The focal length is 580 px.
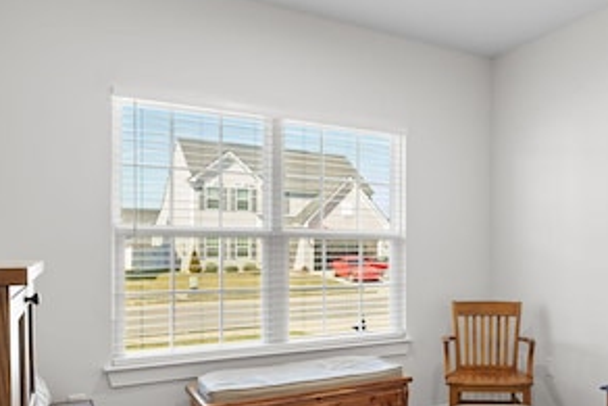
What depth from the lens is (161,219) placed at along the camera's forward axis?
3.60 metres

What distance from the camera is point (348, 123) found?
4016 millimetres

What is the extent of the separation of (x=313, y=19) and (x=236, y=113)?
2.68ft

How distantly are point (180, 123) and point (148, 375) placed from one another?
1.43 meters

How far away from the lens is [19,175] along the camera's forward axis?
3335mm

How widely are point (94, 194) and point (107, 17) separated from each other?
943 millimetres

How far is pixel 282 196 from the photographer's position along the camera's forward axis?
3849 mm

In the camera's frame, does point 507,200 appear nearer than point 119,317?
No

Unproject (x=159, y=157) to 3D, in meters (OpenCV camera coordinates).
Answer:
(-0.77, -0.24, 3.62)

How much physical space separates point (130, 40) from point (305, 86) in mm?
998

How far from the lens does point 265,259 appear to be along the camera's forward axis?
3.82m

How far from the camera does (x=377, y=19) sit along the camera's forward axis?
3932mm

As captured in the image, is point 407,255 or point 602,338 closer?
point 602,338

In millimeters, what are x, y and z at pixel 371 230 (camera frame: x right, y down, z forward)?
(492, 194, 4103)

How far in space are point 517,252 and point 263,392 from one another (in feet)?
7.00

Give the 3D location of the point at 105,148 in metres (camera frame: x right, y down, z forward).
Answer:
(-1.00, -0.27, 3.47)

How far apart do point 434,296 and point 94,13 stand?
2.68 metres

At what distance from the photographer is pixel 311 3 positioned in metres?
3.77

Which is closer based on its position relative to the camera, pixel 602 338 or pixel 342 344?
pixel 602 338

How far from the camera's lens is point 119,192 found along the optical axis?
3529mm

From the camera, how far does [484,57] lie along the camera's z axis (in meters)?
4.49
